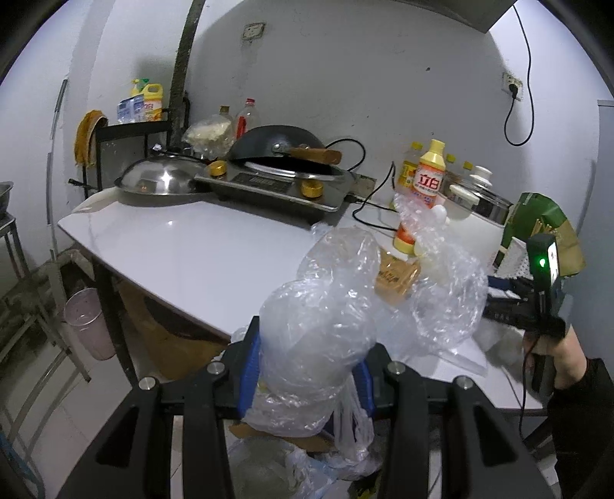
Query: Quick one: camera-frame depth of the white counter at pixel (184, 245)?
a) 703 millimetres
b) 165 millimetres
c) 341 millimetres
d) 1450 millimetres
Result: c) 341 millimetres
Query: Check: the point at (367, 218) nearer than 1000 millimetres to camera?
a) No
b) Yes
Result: b) Yes
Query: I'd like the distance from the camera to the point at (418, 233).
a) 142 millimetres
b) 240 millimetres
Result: b) 240 millimetres
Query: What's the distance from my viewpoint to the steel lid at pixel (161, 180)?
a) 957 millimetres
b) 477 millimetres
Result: b) 477 millimetres
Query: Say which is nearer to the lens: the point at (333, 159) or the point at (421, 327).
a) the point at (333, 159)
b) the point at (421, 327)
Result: b) the point at (421, 327)
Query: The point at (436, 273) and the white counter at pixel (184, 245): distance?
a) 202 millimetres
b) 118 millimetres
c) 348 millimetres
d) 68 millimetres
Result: c) 348 millimetres
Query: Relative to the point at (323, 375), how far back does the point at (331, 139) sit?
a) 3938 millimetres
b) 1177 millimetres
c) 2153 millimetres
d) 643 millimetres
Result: d) 643 millimetres
